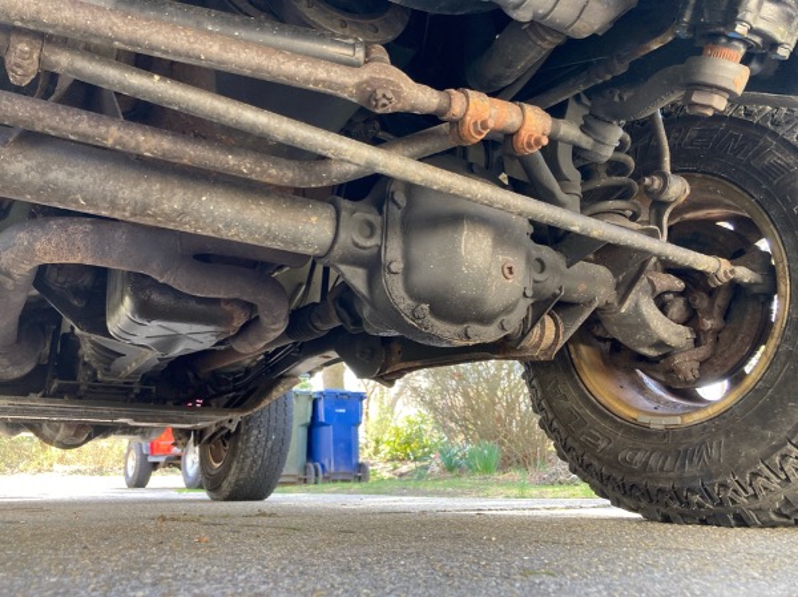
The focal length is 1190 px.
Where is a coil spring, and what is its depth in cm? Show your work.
Position in the image: (613, 185)
Edge pixels: (607, 214), (624, 133)
Size in the image = sqrt((624 - 607)**2 + (214 - 133)**2) = 83 px
Real size ~ 13.2 cm
Depth = focal length * real size / size in the image = 1190 * 13.2 / 83 = 189.3 cm
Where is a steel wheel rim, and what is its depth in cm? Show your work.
Position in the image: (648, 388)
Edge pixels: (635, 423), (760, 208)
Size in the image = sqrt((760 - 635)**2 + (423 - 208)**2) = 249 px
Real size ~ 42.6 cm
Depth = focal length * real size / size in the image = 1190 * 42.6 / 249 = 203.6 cm
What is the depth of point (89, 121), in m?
1.439
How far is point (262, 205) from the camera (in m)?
1.602
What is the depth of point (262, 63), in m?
1.407
